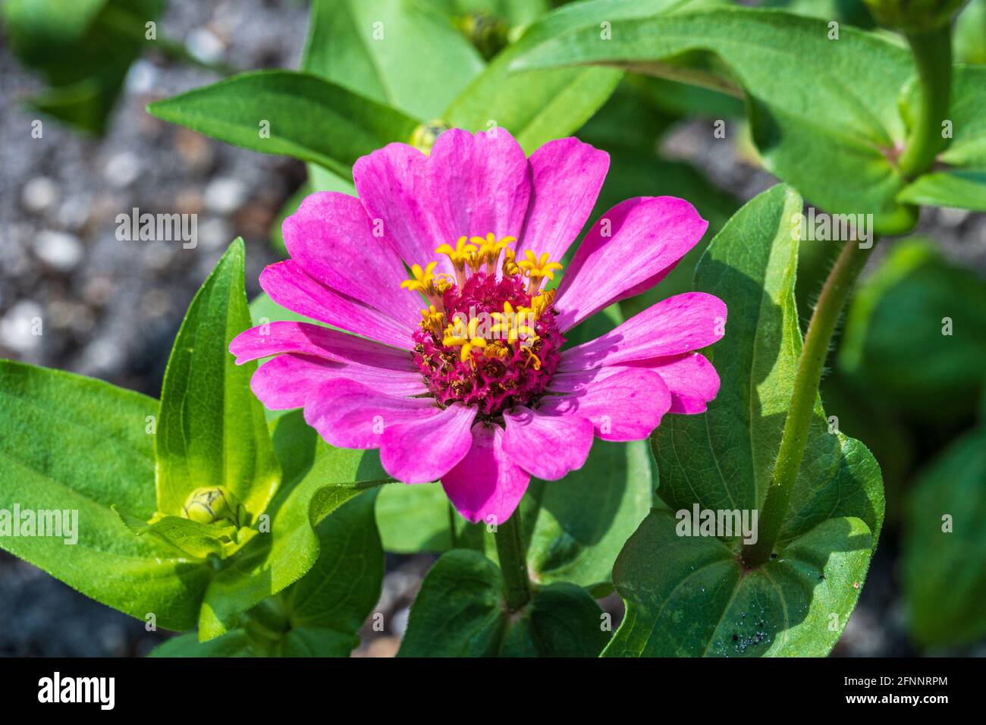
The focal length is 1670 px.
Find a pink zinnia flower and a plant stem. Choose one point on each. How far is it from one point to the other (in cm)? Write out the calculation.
Pink zinnia flower: at (482, 318), depth: about 22.4 cm
Plant stem: at (805, 399), depth: about 20.3 cm
Offset in the image plane: about 4.1 cm
Depth offset = 22.4 - 20.3 = 2.1 cm
Total distance = sqrt(offset in the image plane^2 + depth offset^2) = sqrt(4.1^2 + 2.1^2) = 4.6 cm
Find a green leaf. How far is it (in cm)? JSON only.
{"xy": [739, 478], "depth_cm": 21.9}
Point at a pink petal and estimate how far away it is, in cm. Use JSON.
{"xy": [316, 345], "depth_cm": 20.7}
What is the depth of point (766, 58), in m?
0.21
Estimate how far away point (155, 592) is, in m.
0.22
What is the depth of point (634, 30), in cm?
19.6
